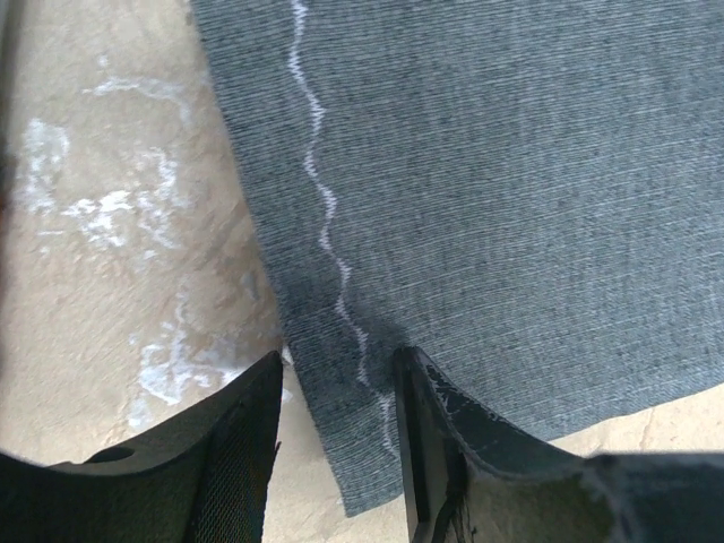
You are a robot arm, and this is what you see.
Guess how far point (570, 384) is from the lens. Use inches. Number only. 6.6
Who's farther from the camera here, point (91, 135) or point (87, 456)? point (87, 456)
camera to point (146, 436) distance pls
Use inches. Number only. 3.4
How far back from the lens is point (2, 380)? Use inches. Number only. 5.4
